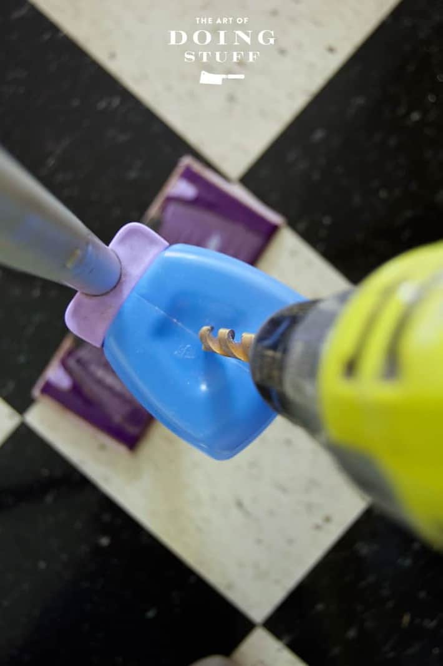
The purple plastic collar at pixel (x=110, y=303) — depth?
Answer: 54 centimeters
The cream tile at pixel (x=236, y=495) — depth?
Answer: 73 centimeters
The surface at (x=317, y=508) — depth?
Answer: 73 centimeters
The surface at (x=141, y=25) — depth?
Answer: 74 centimeters
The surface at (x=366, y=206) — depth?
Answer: 74 centimeters
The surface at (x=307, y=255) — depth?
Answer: 73 centimeters
